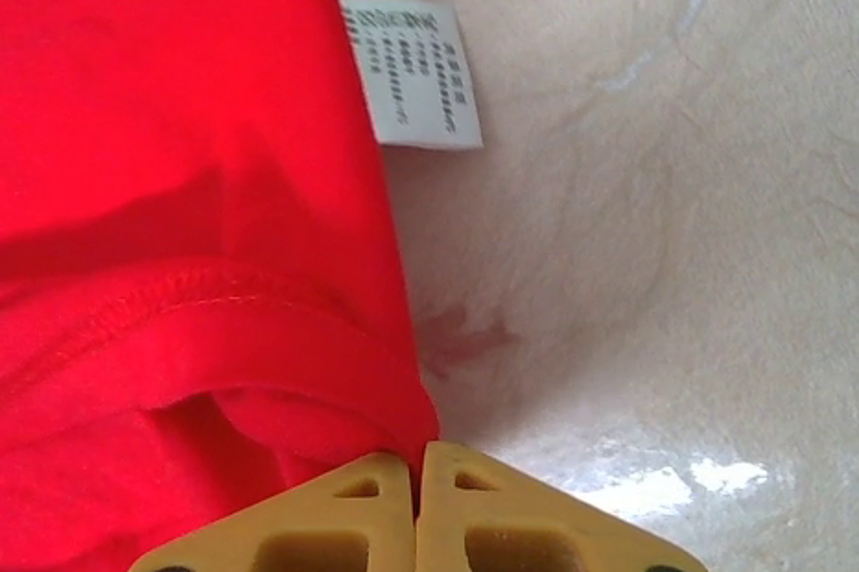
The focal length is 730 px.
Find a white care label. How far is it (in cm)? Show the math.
Position in the image: (411, 71)
Opposite edges: (363, 85), (464, 58)
Span in pixels = √((464 - 363)² + (85 - 58)²) = 105 px
True span ≈ 2.1 cm
Depth = focal length · true span / span in pixels = 730 · 2.1 / 105 = 14.6 cm
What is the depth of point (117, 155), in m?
0.171
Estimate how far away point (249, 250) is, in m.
0.156
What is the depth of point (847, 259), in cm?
12.6
